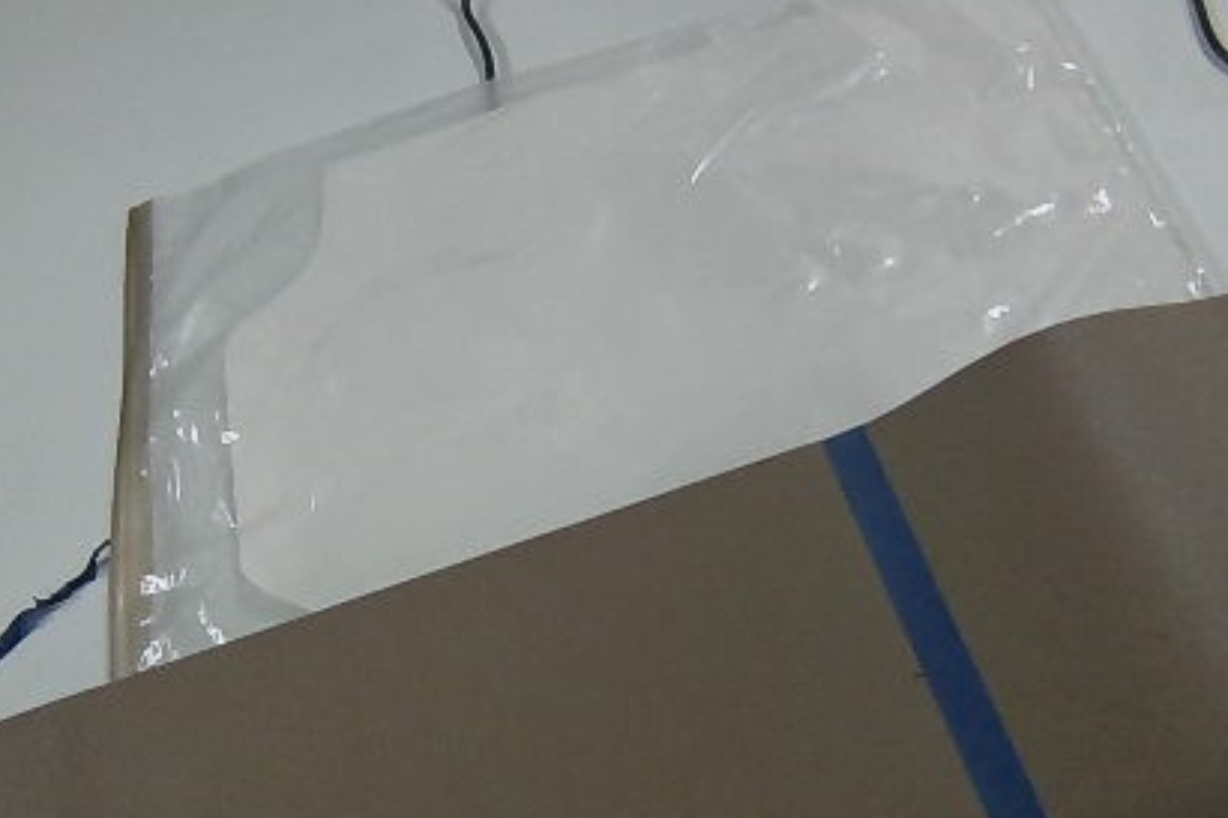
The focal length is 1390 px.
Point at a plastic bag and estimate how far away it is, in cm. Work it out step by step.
Pixel: (468, 325)
Edges: (121, 442), (1111, 105)
Apparent span = √((1111 − 121)² + (442 − 105)²) = 1046 px
Actual span ≈ 37.9 cm
Depth = focal length × actual span / apparent span = 1390 × 37.9 / 1046 = 50.4 cm
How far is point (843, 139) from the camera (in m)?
0.515
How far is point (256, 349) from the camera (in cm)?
52.4
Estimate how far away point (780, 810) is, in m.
0.278
